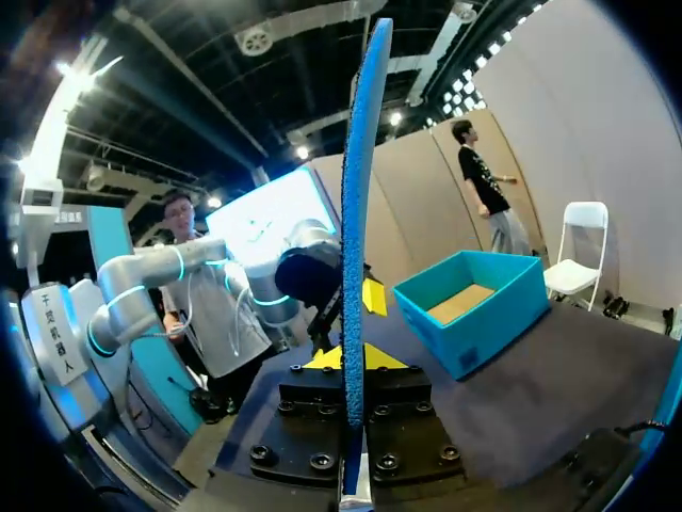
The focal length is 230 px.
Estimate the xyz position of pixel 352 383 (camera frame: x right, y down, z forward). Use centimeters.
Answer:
(-0.1, 4.2, 6.9)

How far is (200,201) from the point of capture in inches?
183.96

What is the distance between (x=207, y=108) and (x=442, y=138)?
4.068 metres

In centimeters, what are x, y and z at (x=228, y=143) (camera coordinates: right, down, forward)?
(-285.7, -265.7, 391.6)

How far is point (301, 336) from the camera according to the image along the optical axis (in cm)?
217.8

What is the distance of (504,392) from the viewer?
0.944 ft

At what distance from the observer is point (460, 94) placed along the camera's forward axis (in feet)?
10.871

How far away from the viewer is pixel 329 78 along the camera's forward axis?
350.2cm

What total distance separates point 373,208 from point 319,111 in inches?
153.64

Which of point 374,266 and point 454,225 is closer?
point 374,266

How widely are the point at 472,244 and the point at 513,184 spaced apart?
90.2 cm

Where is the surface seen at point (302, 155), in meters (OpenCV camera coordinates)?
(-1.343, -2.651, 5.005)

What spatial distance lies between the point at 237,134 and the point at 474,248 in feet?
16.740

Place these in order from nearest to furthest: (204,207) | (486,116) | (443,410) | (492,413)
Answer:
(492,413) < (443,410) < (486,116) < (204,207)

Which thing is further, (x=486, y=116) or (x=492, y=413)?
(x=486, y=116)

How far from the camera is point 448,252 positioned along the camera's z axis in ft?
7.705

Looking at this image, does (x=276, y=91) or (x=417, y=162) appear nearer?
(x=417, y=162)

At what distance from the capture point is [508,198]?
207.5 cm

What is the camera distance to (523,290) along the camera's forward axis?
38.1 cm

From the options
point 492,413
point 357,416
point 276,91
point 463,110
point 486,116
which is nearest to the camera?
point 357,416

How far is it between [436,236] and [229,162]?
16.065 feet

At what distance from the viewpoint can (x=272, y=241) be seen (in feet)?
5.920

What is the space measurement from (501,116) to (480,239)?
1.423 meters
